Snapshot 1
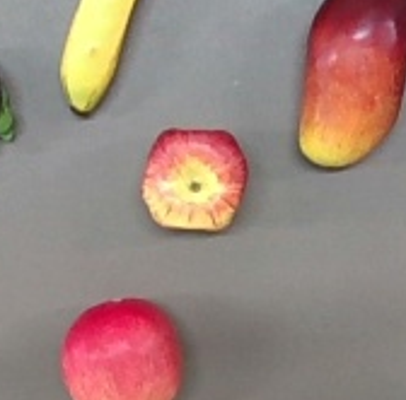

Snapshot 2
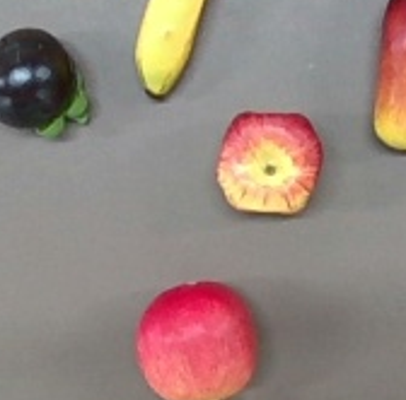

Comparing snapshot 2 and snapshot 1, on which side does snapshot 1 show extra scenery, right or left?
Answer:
right
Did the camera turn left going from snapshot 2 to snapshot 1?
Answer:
no
